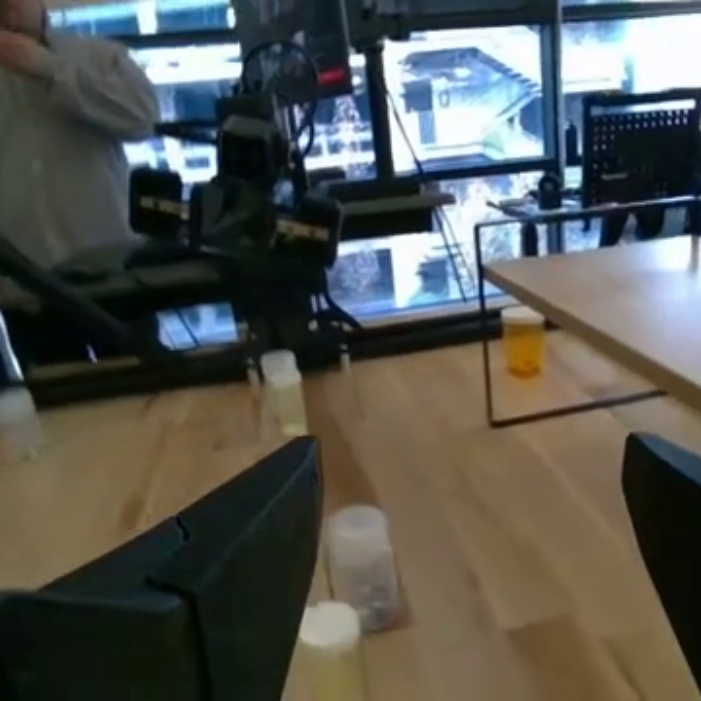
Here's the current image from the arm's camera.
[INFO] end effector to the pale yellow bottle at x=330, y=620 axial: 0.111 m
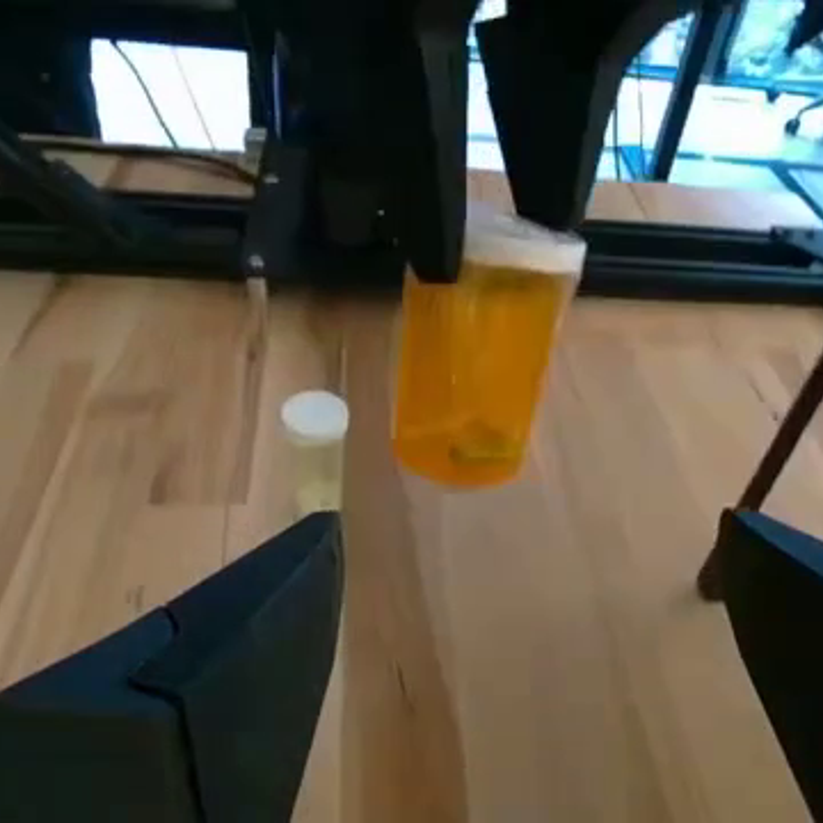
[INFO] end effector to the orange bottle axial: 0.087 m
